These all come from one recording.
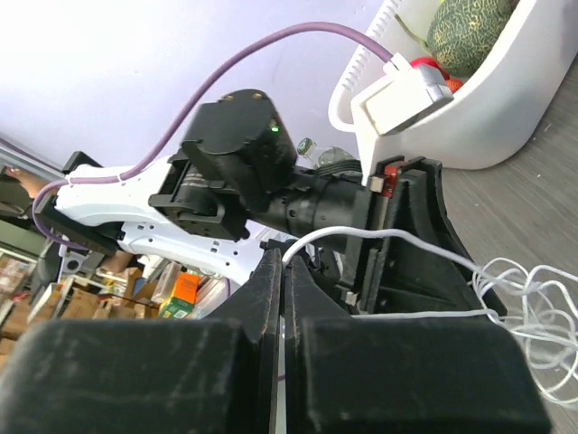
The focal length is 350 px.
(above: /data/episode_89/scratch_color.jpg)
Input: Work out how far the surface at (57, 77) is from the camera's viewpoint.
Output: 23.4 inches
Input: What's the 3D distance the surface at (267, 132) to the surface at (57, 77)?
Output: 22.5 inches
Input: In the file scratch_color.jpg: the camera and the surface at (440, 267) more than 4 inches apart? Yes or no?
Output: Yes
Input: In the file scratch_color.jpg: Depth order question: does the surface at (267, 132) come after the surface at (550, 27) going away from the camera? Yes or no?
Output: No
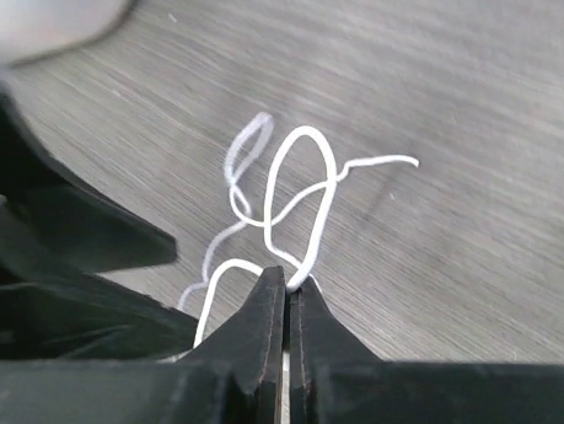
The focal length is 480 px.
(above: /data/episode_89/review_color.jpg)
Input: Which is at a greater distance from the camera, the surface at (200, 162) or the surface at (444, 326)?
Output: The surface at (200, 162)
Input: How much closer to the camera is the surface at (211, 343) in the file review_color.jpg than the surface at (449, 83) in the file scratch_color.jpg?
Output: 15.3 inches
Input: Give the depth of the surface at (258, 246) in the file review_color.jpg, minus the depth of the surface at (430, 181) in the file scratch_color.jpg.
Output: 2.2 inches
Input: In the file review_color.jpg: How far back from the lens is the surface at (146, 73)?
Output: 14.4 inches
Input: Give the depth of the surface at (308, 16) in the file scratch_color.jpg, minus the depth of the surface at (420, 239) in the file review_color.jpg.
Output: 13.7 inches
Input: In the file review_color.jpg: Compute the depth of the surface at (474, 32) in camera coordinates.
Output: 9.7 inches
